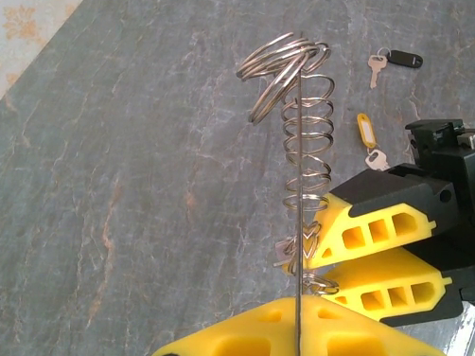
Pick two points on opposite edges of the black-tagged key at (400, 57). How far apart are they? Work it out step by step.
Physical size ≈ 5.0 cm
Edges: (386, 55), (422, 62)
Apparent size = √((422 - 386)² + (62 - 55)²) = 37 px
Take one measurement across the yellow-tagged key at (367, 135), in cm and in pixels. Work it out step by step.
Physical size ≈ 4.7 cm
Edges: (361, 114), (371, 148)
Apparent size = √((371 - 361)² + (148 - 114)²) = 35 px
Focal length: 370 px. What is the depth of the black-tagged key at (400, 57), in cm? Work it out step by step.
Depth = focal length × physical size / apparent size = 370 × 5.0 / 37 = 50.0 cm
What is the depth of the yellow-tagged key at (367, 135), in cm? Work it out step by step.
Depth = focal length × physical size / apparent size = 370 × 4.7 / 35 = 49.7 cm
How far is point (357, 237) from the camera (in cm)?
17.5
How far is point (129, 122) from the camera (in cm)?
51.5
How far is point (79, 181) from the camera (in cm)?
49.2
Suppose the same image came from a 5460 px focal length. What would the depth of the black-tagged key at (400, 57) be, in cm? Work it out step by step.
Depth = focal length × physical size / apparent size = 5460 × 5.0 / 37 = 737.8 cm
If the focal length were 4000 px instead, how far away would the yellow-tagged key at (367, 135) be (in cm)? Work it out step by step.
Depth = focal length × physical size / apparent size = 4000 × 4.7 / 35 = 537.1 cm
